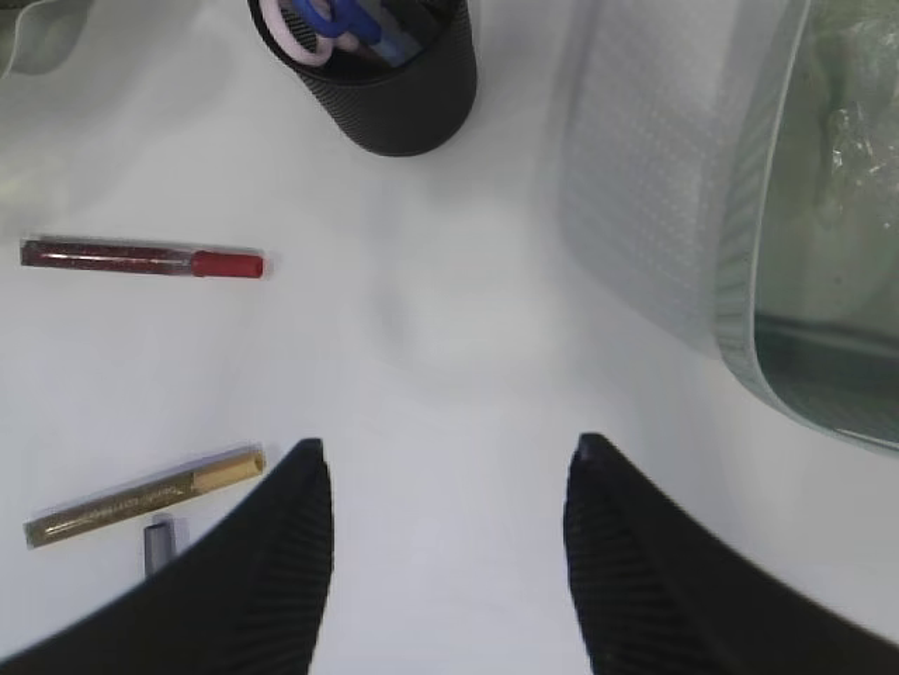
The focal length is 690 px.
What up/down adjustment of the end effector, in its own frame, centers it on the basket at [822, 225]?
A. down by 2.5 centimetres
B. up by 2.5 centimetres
A.

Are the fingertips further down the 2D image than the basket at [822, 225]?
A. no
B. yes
B.

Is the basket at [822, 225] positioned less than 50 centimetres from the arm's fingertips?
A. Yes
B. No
A.

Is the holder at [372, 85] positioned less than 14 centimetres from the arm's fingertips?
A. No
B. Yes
A.

